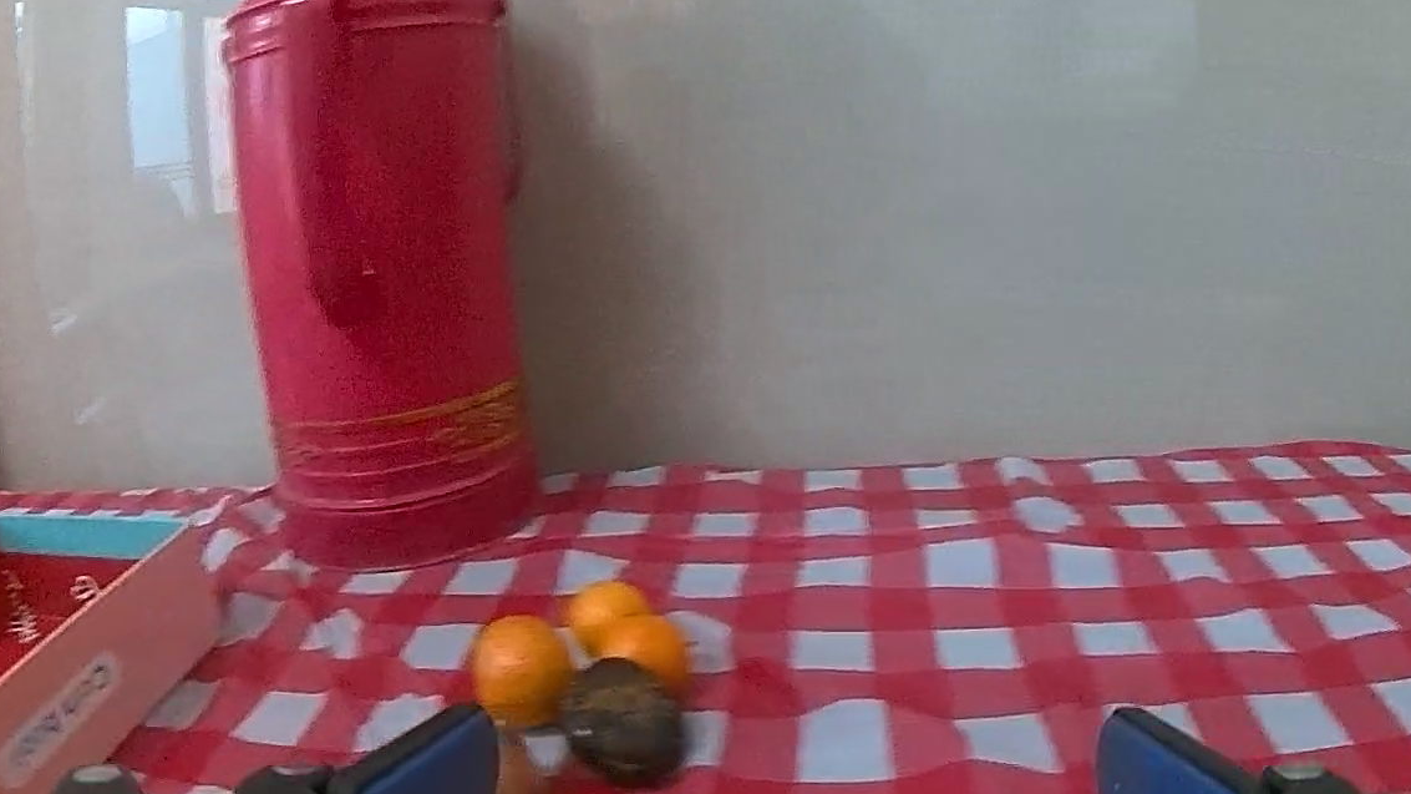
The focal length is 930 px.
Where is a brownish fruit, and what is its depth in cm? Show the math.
Pixel: (620, 719)
Opposite edges: (572, 684), (680, 765)
Size in pixels = √((680 − 572)² + (765 − 684)²) = 135 px
True size ≈ 4.2 cm
Depth = focal length × true size ÷ size in pixels = 930 × 4.2 ÷ 135 = 28.9 cm
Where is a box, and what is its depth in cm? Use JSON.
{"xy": [87, 625], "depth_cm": 26.4}
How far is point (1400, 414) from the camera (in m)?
0.534
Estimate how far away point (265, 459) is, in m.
0.567
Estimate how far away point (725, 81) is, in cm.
48.4
